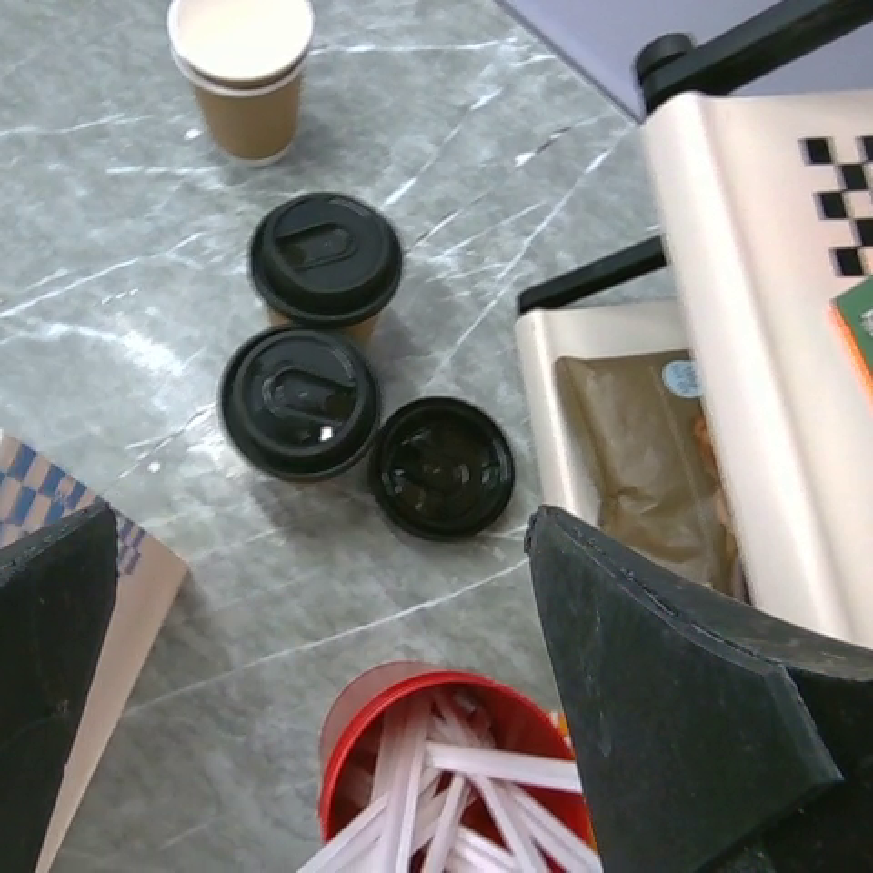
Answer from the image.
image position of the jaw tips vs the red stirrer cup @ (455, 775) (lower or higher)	higher
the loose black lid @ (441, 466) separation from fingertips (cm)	31.1
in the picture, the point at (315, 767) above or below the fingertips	below
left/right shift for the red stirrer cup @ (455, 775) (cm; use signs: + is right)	5.7
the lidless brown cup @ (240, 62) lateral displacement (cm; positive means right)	-6.3
